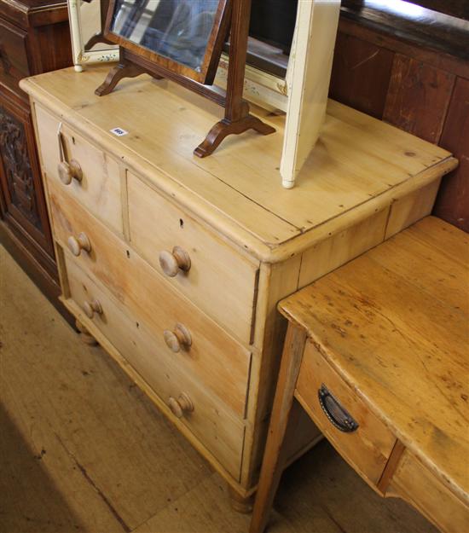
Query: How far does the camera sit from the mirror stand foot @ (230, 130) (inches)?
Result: Around 73.9 inches
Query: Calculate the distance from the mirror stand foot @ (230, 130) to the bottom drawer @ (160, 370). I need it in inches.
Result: Around 25.6 inches
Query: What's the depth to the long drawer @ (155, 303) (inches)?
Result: Around 81.0 inches
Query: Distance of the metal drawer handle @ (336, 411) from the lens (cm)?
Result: Around 169.3 centimetres
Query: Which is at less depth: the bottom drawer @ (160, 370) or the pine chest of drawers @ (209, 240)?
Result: The pine chest of drawers
